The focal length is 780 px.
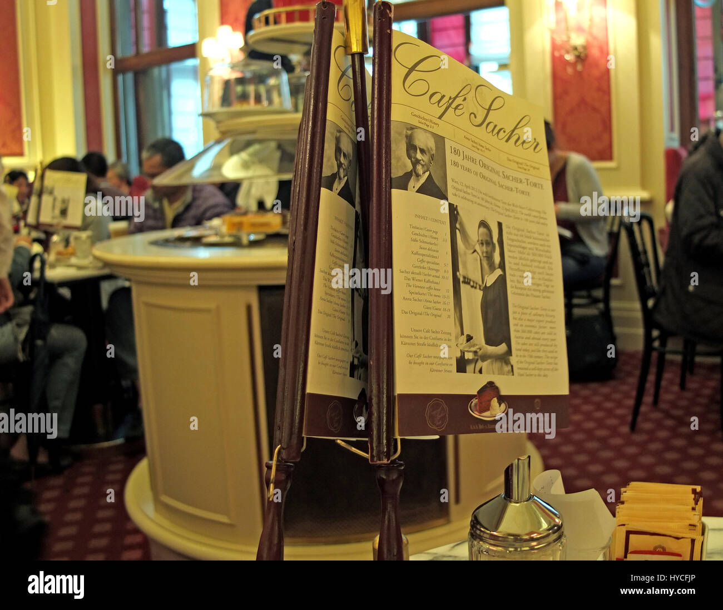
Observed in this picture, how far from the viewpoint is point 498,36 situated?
7746mm

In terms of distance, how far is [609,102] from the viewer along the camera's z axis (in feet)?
16.7

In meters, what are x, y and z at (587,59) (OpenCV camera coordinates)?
(1.48, -1.61, 5.12)

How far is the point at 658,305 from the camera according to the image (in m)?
3.31

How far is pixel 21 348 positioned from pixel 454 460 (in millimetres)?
1853

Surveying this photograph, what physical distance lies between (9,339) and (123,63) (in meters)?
6.76

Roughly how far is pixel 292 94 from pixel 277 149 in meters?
0.39

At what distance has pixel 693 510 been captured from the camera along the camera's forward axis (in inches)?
27.2

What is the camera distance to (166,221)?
4055 mm

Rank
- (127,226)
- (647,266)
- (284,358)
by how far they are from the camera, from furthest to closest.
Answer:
(127,226) > (647,266) > (284,358)

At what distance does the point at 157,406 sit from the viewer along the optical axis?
231 cm

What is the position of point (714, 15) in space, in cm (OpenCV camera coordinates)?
(262, -214, 579)

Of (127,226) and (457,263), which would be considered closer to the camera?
(457,263)

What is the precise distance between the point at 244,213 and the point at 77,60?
6.92 metres

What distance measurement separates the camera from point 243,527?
2162 millimetres

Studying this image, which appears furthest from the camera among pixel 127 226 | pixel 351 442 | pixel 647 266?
pixel 127 226

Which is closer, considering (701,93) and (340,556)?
(340,556)

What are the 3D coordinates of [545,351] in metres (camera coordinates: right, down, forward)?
(0.17, 0.04, 0.72)

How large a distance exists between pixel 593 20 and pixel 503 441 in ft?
12.0

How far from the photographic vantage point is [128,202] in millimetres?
5105

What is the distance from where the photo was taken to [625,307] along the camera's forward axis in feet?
16.8

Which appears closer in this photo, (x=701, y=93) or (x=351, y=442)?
(x=351, y=442)

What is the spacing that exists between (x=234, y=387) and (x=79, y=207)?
2209mm
